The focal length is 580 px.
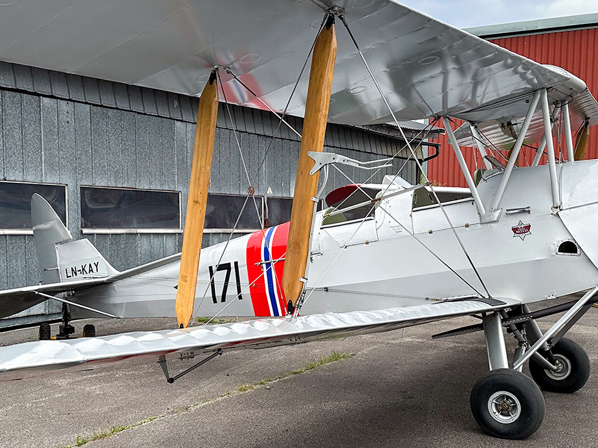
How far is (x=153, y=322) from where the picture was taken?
8388 mm

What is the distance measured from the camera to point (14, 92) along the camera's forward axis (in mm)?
8265

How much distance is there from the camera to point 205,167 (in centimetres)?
442

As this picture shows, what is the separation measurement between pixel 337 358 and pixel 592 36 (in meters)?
12.9

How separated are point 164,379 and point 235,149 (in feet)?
21.7

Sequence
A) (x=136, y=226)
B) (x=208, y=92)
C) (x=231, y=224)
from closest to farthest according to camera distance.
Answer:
(x=208, y=92), (x=136, y=226), (x=231, y=224)

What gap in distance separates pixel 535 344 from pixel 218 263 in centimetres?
295

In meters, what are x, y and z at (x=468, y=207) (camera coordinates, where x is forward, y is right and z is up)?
(4.65, 1.36, 0.13)

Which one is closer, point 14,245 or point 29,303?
point 29,303

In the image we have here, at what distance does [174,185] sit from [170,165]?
36 cm

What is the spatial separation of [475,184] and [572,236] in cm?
90

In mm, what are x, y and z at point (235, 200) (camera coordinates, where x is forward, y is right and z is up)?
(11709, -1280, 491)

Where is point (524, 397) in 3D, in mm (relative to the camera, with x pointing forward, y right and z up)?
(3795, 1465, -1124)

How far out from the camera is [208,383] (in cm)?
555

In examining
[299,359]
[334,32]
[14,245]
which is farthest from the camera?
[14,245]

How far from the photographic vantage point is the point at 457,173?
16563 mm

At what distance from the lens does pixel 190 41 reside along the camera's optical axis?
3.87 metres

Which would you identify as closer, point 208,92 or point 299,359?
point 208,92

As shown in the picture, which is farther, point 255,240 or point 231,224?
point 231,224

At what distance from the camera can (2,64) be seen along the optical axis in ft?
26.6

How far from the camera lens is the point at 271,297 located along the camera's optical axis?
5.38 m

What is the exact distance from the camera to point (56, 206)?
8.75m

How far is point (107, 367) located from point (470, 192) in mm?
3138
